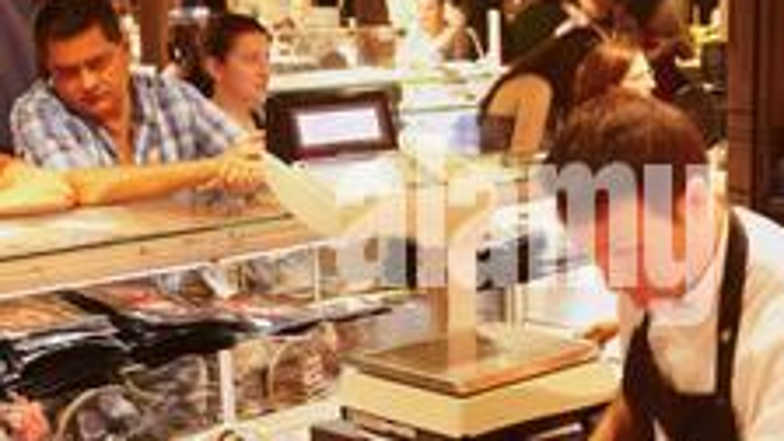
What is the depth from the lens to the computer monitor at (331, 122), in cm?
286.1
